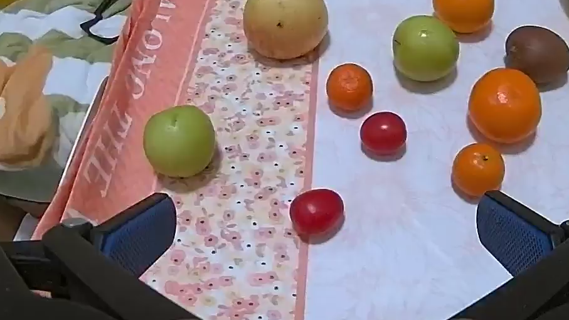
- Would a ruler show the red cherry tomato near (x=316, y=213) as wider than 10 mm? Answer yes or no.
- Yes
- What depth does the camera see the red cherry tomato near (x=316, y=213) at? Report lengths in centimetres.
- Somewhere near 29 cm.
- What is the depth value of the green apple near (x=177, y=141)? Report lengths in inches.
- About 12 in from the camera.
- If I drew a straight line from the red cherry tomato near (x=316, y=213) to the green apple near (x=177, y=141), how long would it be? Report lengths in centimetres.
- The distance is about 10 cm.
